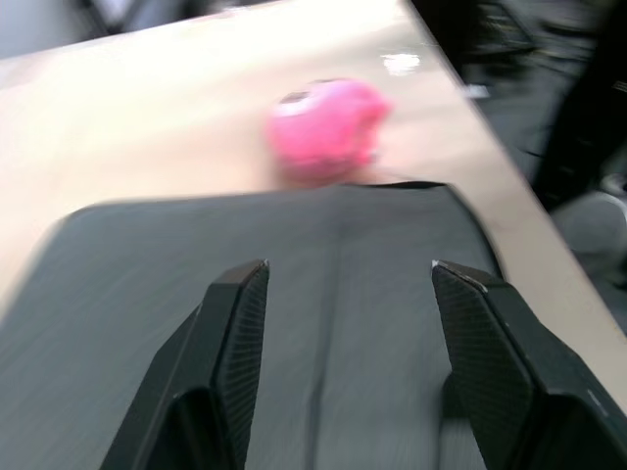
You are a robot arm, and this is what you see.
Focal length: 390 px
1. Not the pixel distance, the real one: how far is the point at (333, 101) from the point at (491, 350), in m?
0.22
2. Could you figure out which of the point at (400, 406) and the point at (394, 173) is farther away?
point at (394, 173)
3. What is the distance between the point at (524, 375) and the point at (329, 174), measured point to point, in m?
0.22
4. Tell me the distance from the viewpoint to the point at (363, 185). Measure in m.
0.25
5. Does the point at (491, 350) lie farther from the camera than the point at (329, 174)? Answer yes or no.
no
